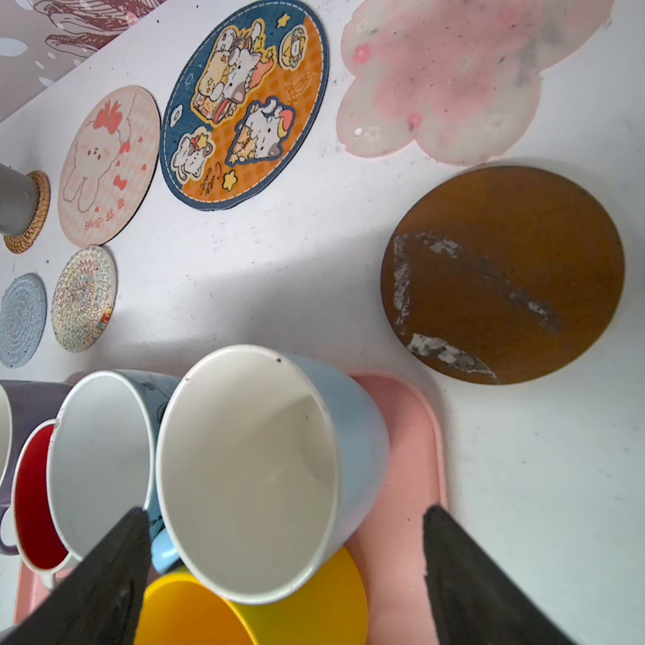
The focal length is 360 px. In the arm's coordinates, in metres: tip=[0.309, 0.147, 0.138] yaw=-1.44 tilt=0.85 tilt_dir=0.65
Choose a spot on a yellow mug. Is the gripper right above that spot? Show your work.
Yellow mug: at (321, 616)
Spot straight below the gripper: (397, 469)
Offset right in the picture ~ -0.023 m
Offset up in the picture ~ -0.049 m
Picture right, in the arm's axes = (cos(yaw), sin(yaw)) = (cos(-1.44), sin(-1.44)) = (0.130, -0.991)
Picture up, in the arm's axes = (-sin(yaw), cos(yaw)) = (0.991, 0.130)
Move = offset right * picture right + offset up * picture up = -0.023 * (0.130, -0.991) + (-0.049) * (0.991, 0.130) = (-0.052, 0.016) m
Target = tip + move = (0.309, 0.147) + (-0.052, 0.016) = (0.257, 0.163) m
Distance to move = sqrt((-0.052)**2 + 0.016**2) = 0.054 m
Lined up (within 0.02 m)? 0.054 >= 0.02, so no
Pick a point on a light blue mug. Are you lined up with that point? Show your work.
Light blue mug: at (113, 406)
Spot straight below the gripper: (397, 469)
Offset right in the picture ~ -0.135 m
Offset up in the picture ~ 0.031 m
Picture right, in the arm's axes = (cos(yaw), sin(yaw)) = (cos(-1.44), sin(-1.44)) = (0.130, -0.991)
Picture up, in the arm's axes = (-sin(yaw), cos(yaw)) = (0.991, 0.130)
Move = offset right * picture right + offset up * picture up = -0.135 * (0.130, -0.991) + 0.031 * (0.991, 0.130) = (0.013, 0.138) m
Target = tip + move = (0.309, 0.147) + (0.013, 0.138) = (0.322, 0.285) m
Distance to move = sqrt(0.013**2 + 0.138**2) = 0.139 m
Lined up (within 0.02 m)? 0.139 >= 0.02, so no
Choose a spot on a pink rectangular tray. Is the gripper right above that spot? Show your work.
Pink rectangular tray: at (386, 545)
Spot straight below the gripper: (397, 469)
Offset right in the picture ~ -0.009 m
Offset up in the picture ~ -0.037 m
Picture right, in the arm's axes = (cos(yaw), sin(yaw)) = (cos(-1.44), sin(-1.44)) = (0.130, -0.991)
Picture up, in the arm's axes = (-sin(yaw), cos(yaw)) = (0.991, 0.130)
Move = offset right * picture right + offset up * picture up = -0.009 * (0.130, -0.991) + (-0.037) * (0.991, 0.130) = (-0.038, 0.004) m
Target = tip + move = (0.309, 0.147) + (-0.038, 0.004) = (0.271, 0.151) m
Distance to move = sqrt((-0.038)**2 + 0.004**2) = 0.038 m
Lined up (within 0.02 m)? 0.038 >= 0.02, so no
